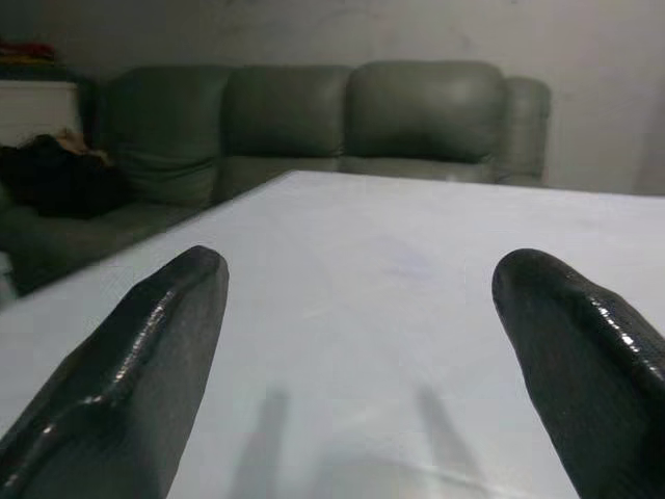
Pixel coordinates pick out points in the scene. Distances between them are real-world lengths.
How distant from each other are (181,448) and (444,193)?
78.8 cm

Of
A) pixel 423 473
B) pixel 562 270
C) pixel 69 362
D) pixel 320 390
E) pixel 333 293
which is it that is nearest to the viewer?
pixel 69 362

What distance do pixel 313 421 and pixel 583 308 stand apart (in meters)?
0.177

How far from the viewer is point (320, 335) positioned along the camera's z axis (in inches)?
11.66

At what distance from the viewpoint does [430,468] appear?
7.57 inches

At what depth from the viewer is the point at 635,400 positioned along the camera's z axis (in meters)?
0.059

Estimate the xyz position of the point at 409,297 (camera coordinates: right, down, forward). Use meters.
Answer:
(0.069, 0.045, 0.348)

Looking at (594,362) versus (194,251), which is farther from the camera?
(194,251)

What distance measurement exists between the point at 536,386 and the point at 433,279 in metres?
0.304

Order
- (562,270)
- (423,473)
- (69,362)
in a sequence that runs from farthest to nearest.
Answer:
1. (423,473)
2. (562,270)
3. (69,362)

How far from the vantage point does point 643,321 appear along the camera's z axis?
6.7 cm

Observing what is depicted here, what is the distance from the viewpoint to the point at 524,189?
833 mm

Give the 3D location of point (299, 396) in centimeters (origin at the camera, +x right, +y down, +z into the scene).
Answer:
(-1.5, 8.6, 23.7)

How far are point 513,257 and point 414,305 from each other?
24.5cm

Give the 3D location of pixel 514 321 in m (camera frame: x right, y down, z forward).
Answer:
(0.042, 0.017, 0.093)

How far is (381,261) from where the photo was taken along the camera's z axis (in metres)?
0.420

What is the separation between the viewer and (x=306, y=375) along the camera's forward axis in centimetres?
25.5

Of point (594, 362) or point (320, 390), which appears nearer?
point (594, 362)

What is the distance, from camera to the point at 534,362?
8.4cm

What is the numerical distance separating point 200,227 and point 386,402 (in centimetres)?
35.5

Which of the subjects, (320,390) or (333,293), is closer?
(320,390)

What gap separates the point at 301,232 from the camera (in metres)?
0.498
